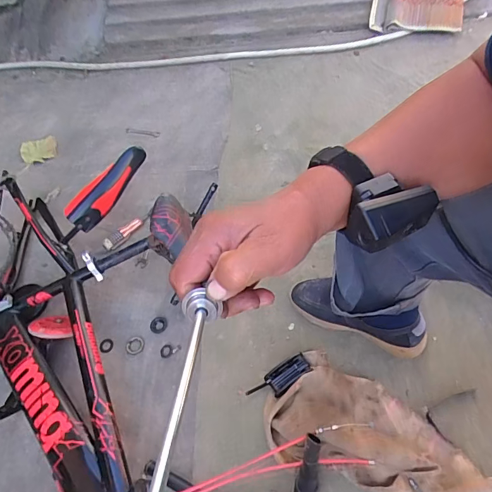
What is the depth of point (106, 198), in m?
0.907
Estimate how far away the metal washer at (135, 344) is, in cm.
82.5
